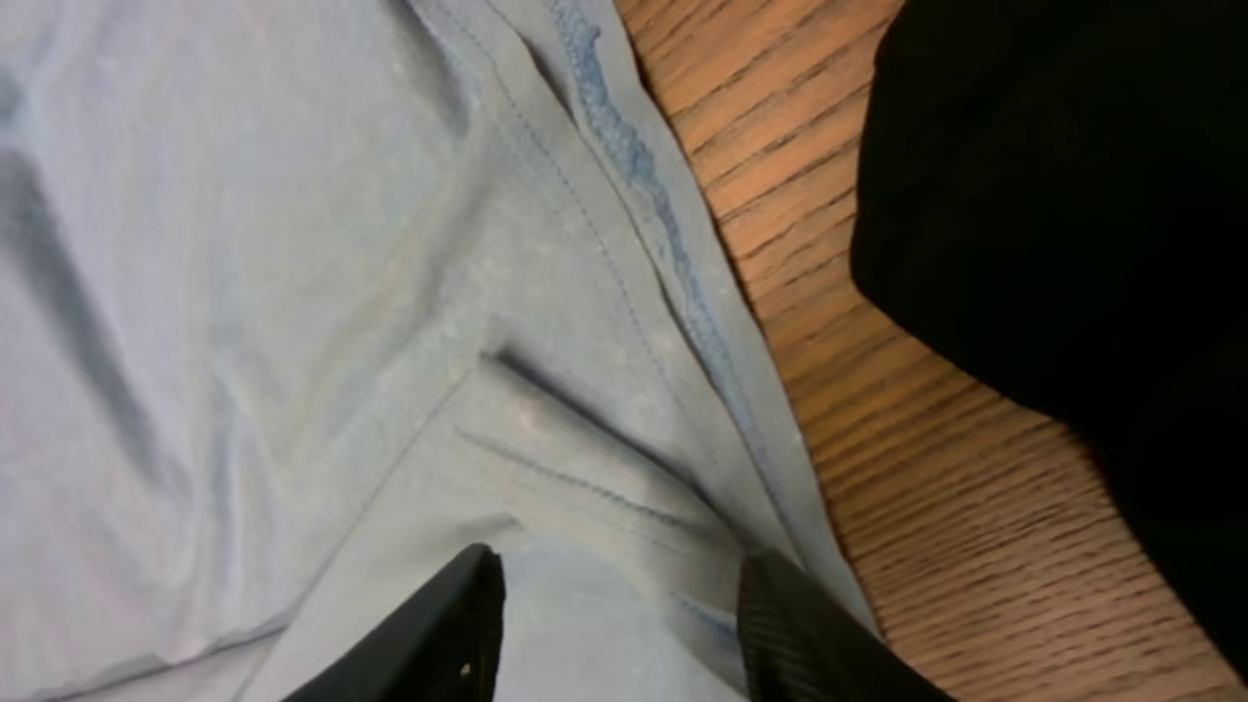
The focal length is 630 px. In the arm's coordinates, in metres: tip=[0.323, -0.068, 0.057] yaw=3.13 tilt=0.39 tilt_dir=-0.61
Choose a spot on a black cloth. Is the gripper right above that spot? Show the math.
Black cloth: pixel (1046, 250)
Spot straight below the gripper: (706, 436)
Offset right in the image: about 0.064 m
Offset up in the image: about 0.048 m
Image right, in the arm's axes = (cos(yaw), sin(yaw)) = (cos(3.13), sin(3.13)) = (-1.000, 0.012)
Image up, in the arm's axes = (-sin(yaw), cos(yaw)) = (-0.012, -1.000)
Move = offset right * image right + offset up * image up = 0.064 * (-1.000, 0.012) + 0.048 * (-0.012, -1.000) = (-0.065, -0.047) m
Goal = tip + move = (0.323, -0.068) + (-0.065, -0.047) = (0.258, -0.115) m
Length of the move = sqrt((-0.065)^2 + (-0.047)^2) = 0.080 m
Lined up (within 0.02 m)? 0.080 >= 0.02, so no
